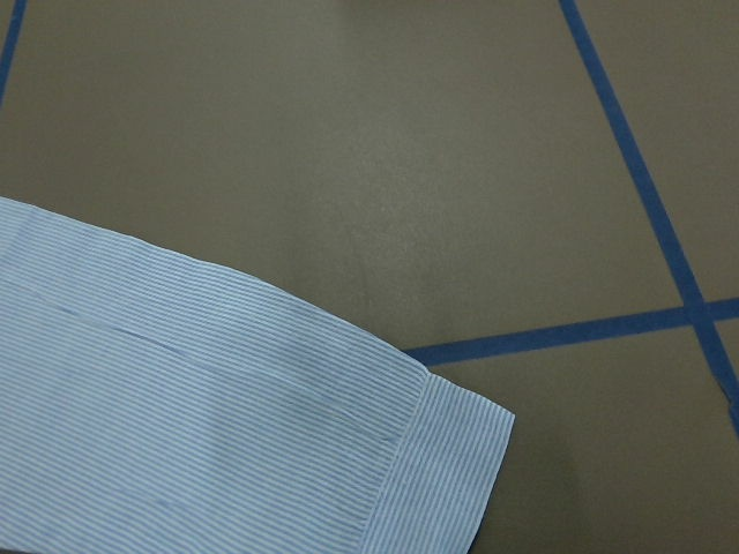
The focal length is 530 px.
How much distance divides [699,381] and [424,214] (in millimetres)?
155

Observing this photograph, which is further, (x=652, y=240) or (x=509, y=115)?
(x=509, y=115)

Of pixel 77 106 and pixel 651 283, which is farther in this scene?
pixel 77 106

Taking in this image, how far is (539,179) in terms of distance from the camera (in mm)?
296

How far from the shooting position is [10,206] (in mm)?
328

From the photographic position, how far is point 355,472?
0.238 m

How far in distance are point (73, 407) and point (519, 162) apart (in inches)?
10.62

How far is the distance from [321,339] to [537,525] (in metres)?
0.127

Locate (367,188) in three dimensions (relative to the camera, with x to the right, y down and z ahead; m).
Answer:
(-0.002, -0.050, 0.306)

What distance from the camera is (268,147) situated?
1.072ft

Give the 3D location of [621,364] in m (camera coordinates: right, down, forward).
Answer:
(0.117, 0.042, 0.250)

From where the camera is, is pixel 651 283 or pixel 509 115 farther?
pixel 509 115

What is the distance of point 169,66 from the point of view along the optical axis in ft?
1.202

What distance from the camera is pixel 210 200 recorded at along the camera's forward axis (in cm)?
31.5

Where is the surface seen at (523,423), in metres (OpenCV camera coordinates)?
(0.070, 0.067, 0.243)

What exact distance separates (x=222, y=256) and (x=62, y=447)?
122mm

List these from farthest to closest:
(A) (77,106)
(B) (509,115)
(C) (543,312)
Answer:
(A) (77,106) > (B) (509,115) > (C) (543,312)

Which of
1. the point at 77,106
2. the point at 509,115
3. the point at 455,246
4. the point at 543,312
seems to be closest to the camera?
the point at 543,312

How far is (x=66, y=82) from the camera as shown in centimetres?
37.1

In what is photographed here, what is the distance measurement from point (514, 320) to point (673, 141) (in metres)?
0.142

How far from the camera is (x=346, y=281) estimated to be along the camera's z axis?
0.929 ft

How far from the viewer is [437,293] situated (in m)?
0.274

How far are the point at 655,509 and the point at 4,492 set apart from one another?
297mm
